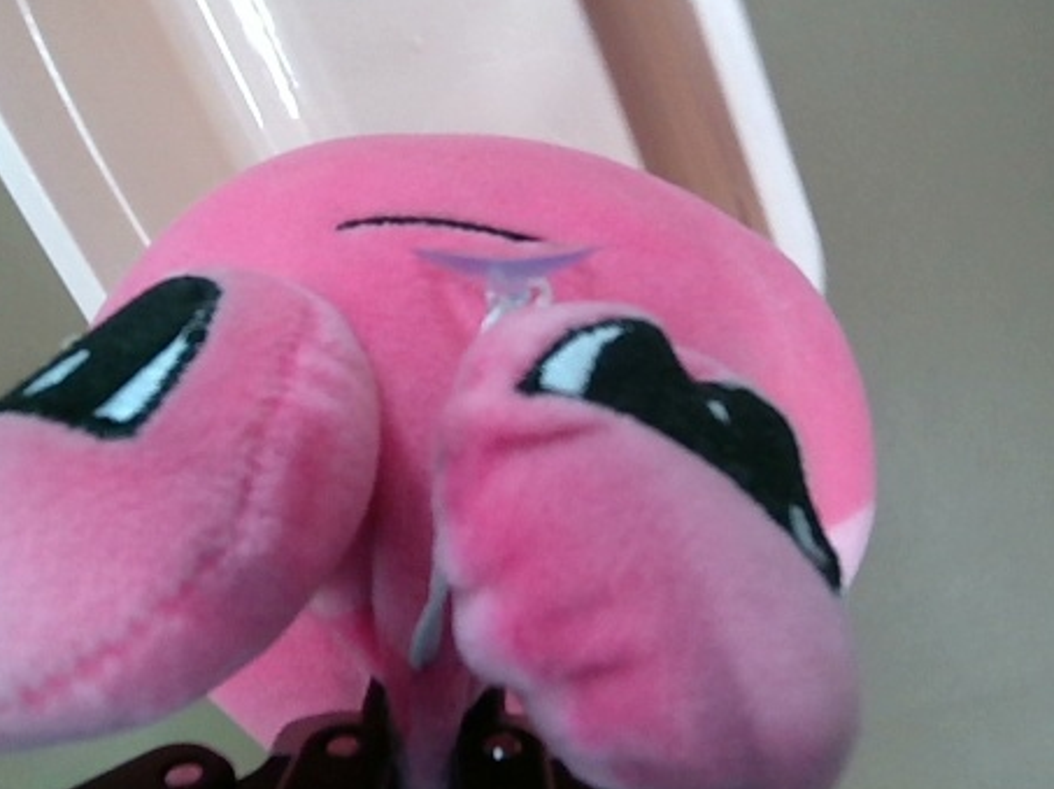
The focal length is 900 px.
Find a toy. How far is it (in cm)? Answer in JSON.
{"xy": [445, 420], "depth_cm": 10.0}
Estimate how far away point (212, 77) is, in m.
0.409
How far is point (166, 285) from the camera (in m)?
0.113
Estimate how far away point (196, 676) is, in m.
0.089
